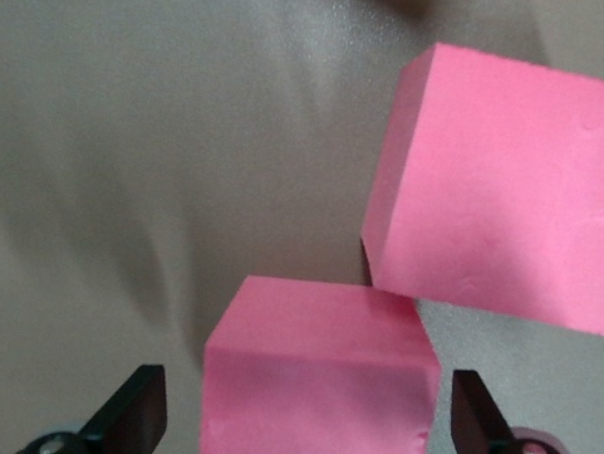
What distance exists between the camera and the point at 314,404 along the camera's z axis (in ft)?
0.409

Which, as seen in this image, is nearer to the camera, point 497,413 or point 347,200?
point 497,413

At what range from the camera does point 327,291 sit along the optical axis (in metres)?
0.170

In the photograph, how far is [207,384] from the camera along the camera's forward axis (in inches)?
4.93

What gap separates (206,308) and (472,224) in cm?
10.8

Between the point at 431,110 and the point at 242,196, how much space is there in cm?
8.5

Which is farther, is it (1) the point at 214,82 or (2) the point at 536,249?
(1) the point at 214,82

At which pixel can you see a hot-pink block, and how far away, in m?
(313, 395), 0.124 m

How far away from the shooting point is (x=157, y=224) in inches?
7.04

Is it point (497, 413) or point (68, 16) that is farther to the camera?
point (68, 16)

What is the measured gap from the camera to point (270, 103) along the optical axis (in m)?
0.168

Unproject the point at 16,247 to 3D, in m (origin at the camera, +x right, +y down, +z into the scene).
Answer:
(-0.103, 0.007, 0.184)

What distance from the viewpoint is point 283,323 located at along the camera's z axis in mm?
140

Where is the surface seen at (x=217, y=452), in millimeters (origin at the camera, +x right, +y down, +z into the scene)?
(-21, 58, 129)

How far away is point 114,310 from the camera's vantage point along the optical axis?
18.6 centimetres

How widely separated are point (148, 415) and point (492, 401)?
0.096m

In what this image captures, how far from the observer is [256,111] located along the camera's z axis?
0.554ft

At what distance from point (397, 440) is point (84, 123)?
14.3 centimetres
